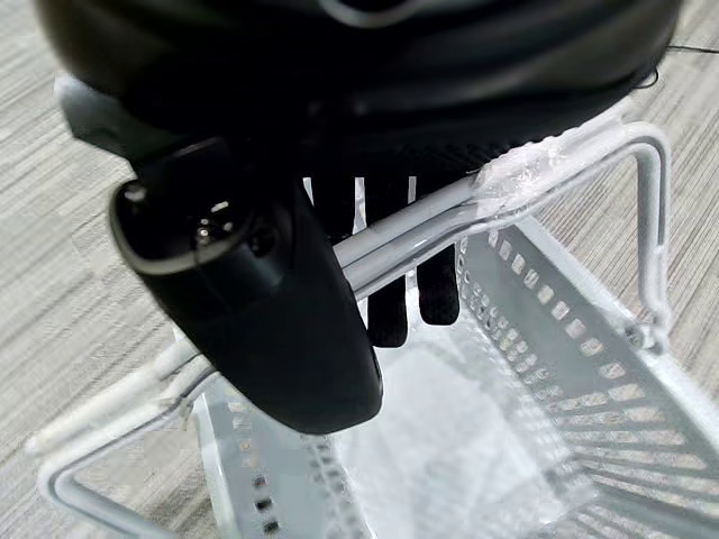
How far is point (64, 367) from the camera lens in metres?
0.677

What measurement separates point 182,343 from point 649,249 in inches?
8.05

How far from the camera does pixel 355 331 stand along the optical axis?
0.074 m

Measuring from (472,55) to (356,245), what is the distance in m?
0.052

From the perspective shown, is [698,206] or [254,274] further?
[698,206]

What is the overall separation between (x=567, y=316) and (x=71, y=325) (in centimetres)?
89.5

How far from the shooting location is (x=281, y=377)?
72 mm

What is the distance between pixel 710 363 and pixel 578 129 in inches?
27.76

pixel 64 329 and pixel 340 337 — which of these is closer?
pixel 340 337

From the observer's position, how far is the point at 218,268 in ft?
0.174

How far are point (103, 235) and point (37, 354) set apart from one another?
292mm

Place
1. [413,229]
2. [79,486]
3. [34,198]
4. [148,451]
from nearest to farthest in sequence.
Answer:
[413,229], [79,486], [148,451], [34,198]

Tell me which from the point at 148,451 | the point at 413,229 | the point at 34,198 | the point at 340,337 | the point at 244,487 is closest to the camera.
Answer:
the point at 340,337

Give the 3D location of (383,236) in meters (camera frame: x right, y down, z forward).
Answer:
(0.007, -0.012, 0.096)

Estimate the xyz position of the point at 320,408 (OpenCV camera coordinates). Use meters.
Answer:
(-0.009, 0.031, 0.083)

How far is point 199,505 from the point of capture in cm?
53.7

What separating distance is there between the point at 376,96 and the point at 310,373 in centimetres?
5.5

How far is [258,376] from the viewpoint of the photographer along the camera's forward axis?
0.071 metres

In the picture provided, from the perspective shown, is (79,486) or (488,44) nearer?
(488,44)

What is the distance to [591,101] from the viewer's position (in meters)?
0.060

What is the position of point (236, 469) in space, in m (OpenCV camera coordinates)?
(-0.080, 0.125, 0.224)

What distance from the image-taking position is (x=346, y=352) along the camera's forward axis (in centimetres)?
7.4

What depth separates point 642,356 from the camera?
7.58 inches
